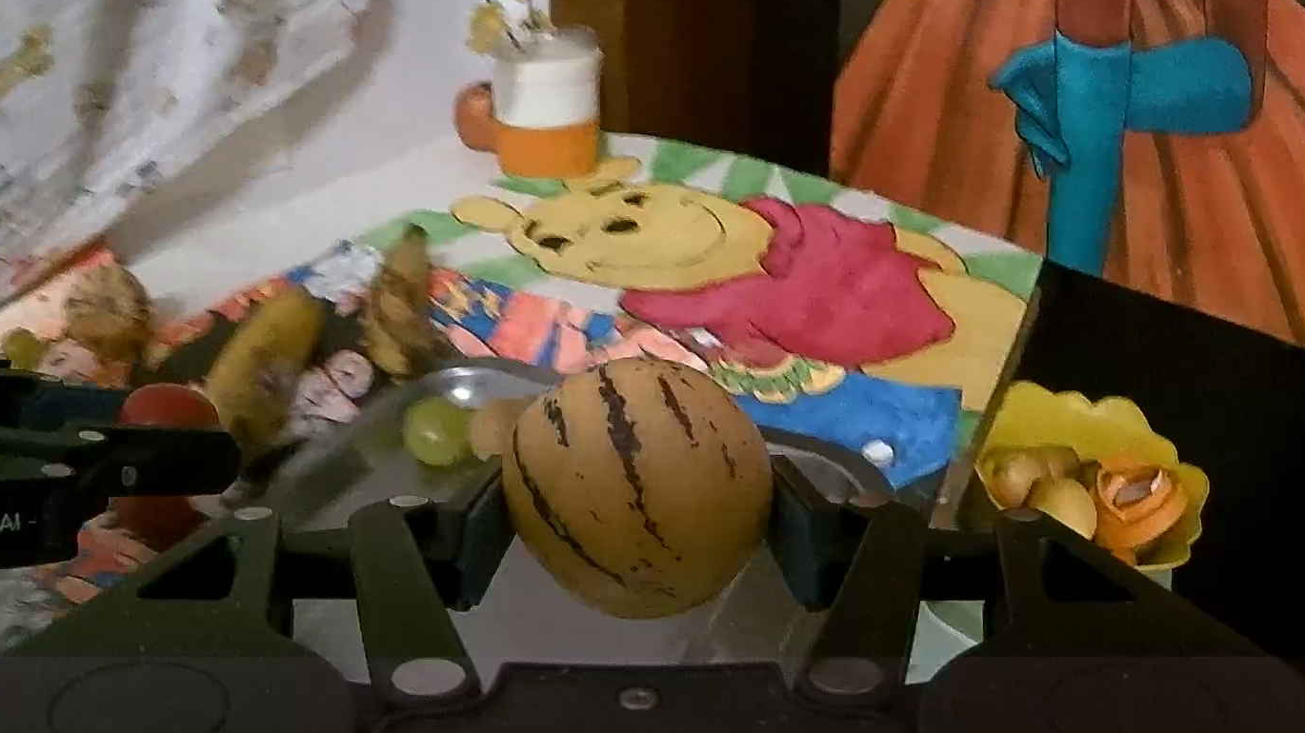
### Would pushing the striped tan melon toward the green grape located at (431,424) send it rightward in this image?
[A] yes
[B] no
[B]

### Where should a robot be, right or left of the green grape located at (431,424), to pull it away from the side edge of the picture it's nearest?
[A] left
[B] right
[B]

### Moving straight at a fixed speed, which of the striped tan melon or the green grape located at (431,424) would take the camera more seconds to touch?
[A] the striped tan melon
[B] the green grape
[B]

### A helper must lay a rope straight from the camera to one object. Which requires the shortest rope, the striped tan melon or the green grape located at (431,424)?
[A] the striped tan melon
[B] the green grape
[A]

